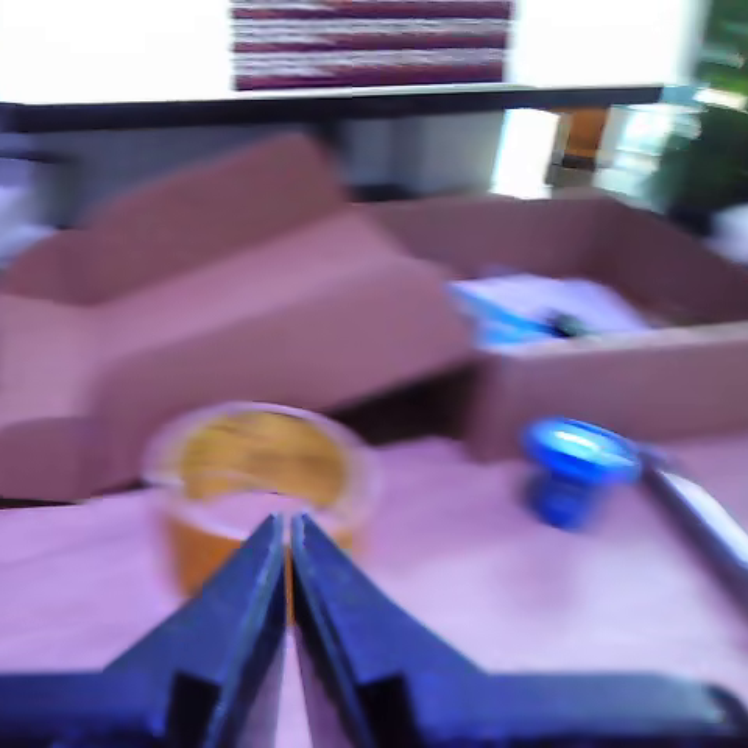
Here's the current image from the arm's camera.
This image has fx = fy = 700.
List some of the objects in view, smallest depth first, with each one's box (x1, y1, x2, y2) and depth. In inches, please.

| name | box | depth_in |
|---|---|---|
| blue round knob | [525, 419, 640, 530] | 11.9 |
| yellow tape roll | [146, 402, 376, 594] | 12.9 |

